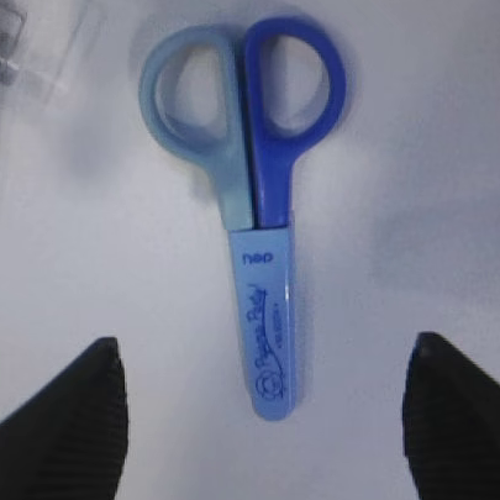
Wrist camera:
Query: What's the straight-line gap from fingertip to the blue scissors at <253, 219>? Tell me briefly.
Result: Something like 0.057 metres.
